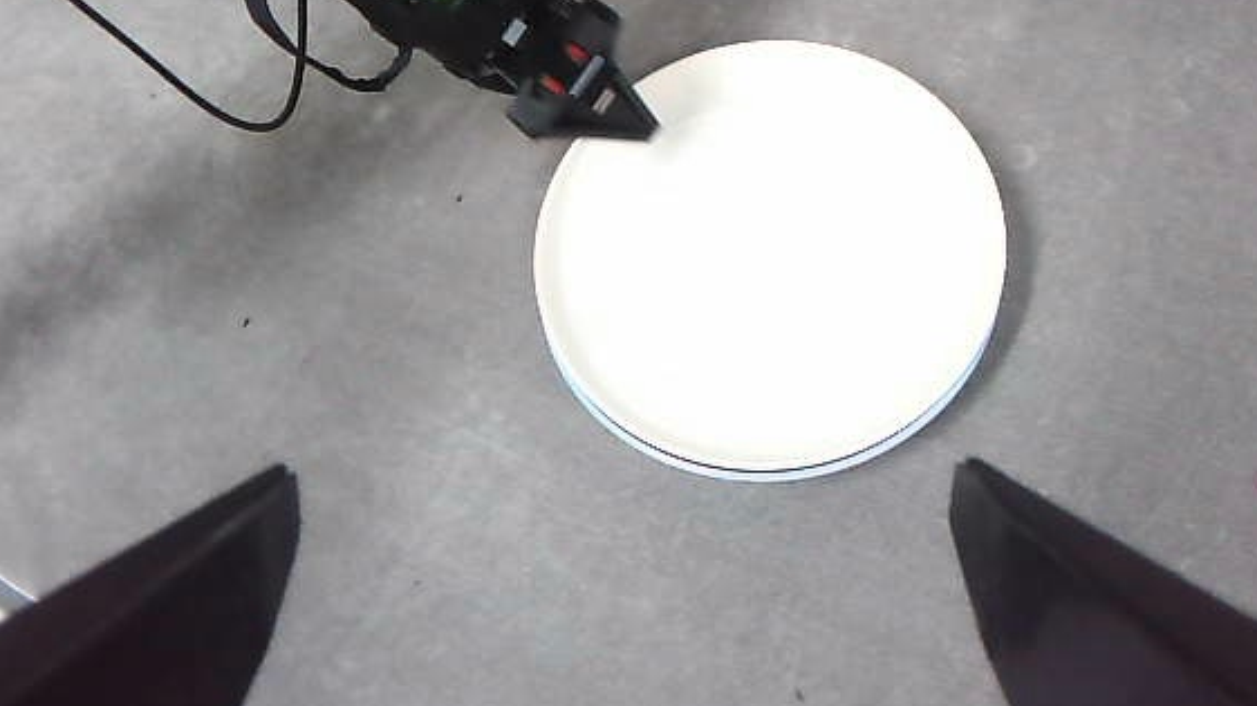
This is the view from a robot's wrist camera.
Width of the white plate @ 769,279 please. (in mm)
208 millimetres

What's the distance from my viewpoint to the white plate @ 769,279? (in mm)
465 millimetres

